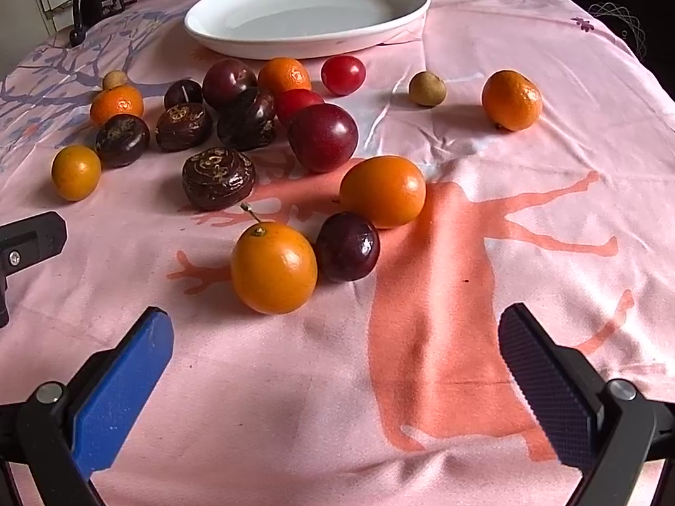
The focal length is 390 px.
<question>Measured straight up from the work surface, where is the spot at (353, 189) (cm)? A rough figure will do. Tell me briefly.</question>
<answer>Its height is 2 cm.</answer>
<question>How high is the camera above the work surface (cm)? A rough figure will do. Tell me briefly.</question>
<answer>It's 15 cm up.</answer>
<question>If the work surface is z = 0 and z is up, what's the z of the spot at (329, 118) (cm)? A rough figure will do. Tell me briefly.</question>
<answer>Its height is 3 cm.</answer>
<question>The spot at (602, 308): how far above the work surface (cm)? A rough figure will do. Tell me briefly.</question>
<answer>It's 0 cm up.</answer>
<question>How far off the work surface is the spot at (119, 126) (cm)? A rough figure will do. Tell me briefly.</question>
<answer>Its height is 2 cm.</answer>
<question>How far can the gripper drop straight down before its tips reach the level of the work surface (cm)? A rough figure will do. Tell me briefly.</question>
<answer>The tips are 3 cm up.</answer>
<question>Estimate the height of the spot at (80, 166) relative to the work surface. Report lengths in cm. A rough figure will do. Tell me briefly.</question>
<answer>Its height is 2 cm.</answer>
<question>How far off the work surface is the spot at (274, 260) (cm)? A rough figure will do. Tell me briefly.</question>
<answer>It's 3 cm up.</answer>
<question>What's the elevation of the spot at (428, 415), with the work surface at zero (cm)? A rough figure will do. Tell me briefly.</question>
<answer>It's 0 cm up.</answer>
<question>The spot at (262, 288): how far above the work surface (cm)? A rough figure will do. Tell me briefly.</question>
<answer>It's 2 cm up.</answer>
